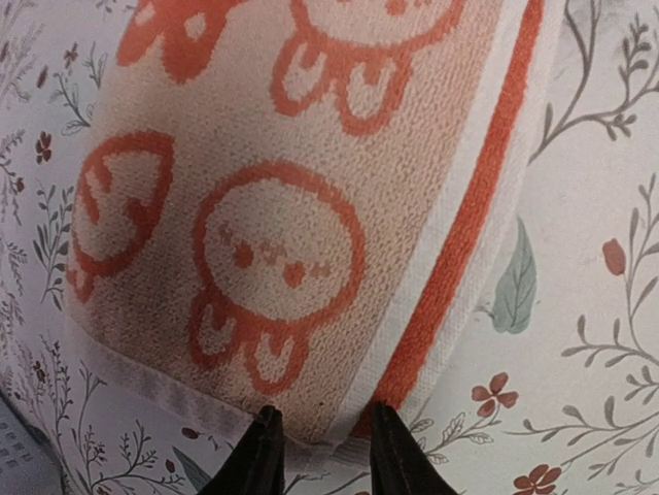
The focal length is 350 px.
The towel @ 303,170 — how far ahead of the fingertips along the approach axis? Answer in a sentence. The forward distance from the fingertips along the approach axis to the towel @ 303,170 is 2.6 centimeters.
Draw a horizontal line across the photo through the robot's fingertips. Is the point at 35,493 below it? Yes.
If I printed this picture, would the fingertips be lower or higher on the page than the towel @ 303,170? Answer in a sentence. The fingertips are lower in the picture.
